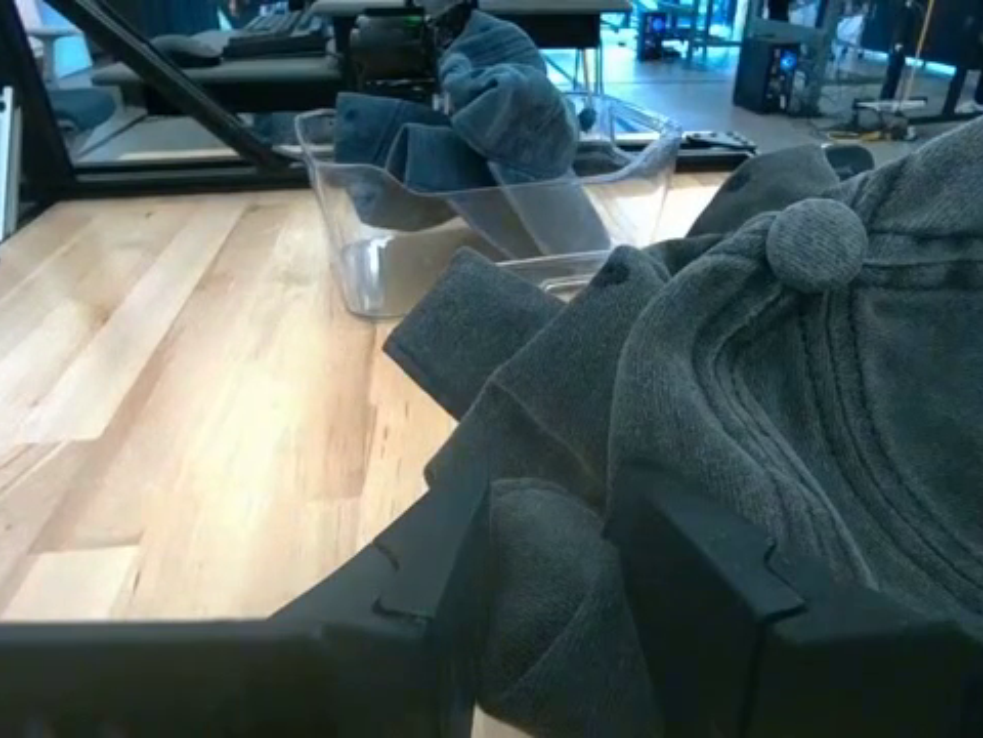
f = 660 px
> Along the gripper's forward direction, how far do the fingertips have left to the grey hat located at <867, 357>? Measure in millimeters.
19
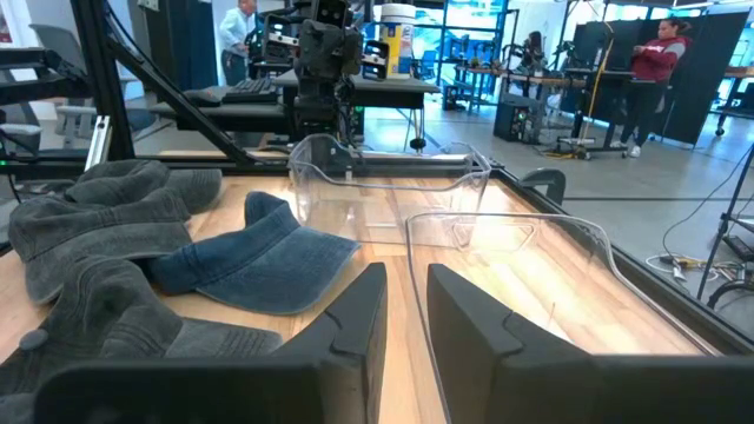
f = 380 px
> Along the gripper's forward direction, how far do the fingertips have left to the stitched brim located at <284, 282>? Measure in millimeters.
235
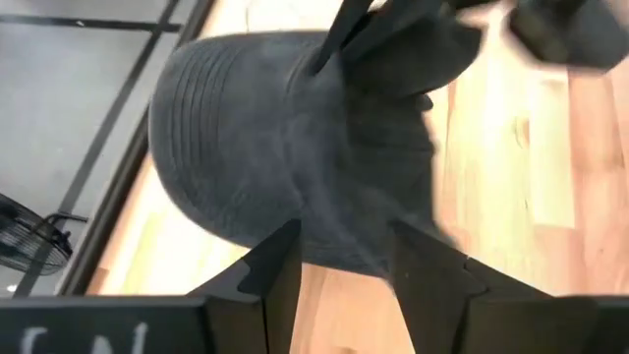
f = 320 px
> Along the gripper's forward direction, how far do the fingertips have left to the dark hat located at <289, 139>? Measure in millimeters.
57
